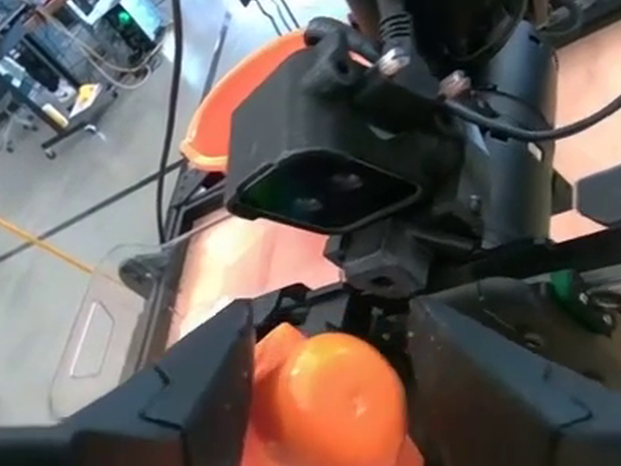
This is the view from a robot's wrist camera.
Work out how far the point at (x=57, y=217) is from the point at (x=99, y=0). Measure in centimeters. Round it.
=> 199 cm.
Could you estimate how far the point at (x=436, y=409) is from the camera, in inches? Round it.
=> 4 in.
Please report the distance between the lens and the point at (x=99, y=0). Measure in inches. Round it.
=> 162 in.
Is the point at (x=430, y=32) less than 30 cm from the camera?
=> Yes.
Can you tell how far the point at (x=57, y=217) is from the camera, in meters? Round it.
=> 3.30 m.
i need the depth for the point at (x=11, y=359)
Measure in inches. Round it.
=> 99 in.
